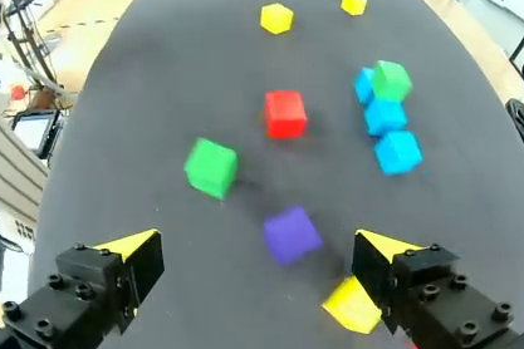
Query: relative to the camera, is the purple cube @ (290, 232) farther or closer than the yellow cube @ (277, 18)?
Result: closer
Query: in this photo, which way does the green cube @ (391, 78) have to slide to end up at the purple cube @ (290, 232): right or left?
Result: left
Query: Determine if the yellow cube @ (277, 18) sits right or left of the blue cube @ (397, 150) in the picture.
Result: left
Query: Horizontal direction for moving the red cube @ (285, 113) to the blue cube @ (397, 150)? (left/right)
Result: right
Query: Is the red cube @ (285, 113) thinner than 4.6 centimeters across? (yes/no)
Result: Yes
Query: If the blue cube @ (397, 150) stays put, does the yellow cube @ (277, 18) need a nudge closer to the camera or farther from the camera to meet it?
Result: closer
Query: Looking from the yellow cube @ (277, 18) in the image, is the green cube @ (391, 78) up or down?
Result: down
